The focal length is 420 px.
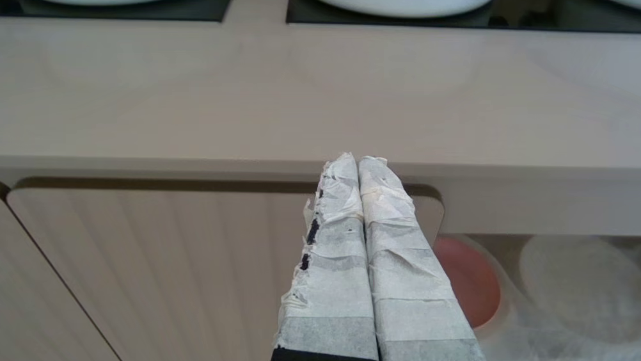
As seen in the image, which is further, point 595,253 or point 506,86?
point 595,253

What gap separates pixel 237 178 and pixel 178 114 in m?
0.093

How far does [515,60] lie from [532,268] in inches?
18.34

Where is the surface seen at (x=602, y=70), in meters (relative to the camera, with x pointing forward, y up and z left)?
(0.496, 0.131, -0.335)

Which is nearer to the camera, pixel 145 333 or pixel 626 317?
pixel 145 333

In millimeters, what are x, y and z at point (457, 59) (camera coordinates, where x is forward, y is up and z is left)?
(504, 145, -164)

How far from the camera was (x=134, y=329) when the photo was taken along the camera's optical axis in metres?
0.553

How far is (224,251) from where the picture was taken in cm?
43.4

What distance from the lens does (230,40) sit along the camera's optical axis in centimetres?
52.3

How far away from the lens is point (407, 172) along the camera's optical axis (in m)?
0.361

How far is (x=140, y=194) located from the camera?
1.257 ft

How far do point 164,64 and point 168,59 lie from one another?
0.014 metres

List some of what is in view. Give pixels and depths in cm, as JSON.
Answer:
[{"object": "pink plate", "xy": [468, 280], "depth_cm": 77.9}, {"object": "cabinet door", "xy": [168, 293], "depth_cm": 49.1}, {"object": "white cloth", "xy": [583, 345], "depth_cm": 70.2}]

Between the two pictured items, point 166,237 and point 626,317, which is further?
point 626,317

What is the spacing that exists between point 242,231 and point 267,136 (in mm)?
100

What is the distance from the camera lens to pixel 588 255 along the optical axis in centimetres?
82.9

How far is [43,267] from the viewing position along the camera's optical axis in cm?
46.2

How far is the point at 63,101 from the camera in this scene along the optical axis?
0.425 meters
